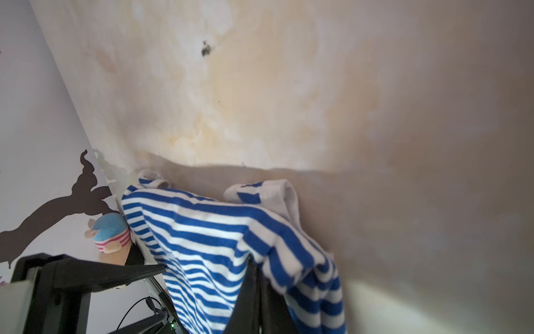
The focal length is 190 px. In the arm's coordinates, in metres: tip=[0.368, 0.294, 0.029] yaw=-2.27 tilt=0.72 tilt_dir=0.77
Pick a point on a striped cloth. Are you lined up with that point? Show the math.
Striped cloth: at (201, 235)
Where the gripper would land, going straight down: (282, 248)
Error right in the image ≈ -0.043 m
Error up in the image ≈ -0.001 m
Image right, in the arm's axes = (cos(yaw), sin(yaw)) = (cos(-2.27), sin(-2.27)) = (-0.644, -0.765)
Image up, in the arm's axes = (-sin(yaw), cos(yaw)) = (0.765, -0.644)
Move = error right × image right + error up × image up = -0.043 × (-0.644, -0.765) + (-0.001) × (0.765, -0.644) = (0.027, 0.034) m
Target = tip + move = (0.368, 0.294) + (0.027, 0.034) = (0.395, 0.328) m
Distance to move = √(0.027² + 0.034²) = 0.043 m
Lined up (within 0.02 m)? 0.043 ≥ 0.02, so no
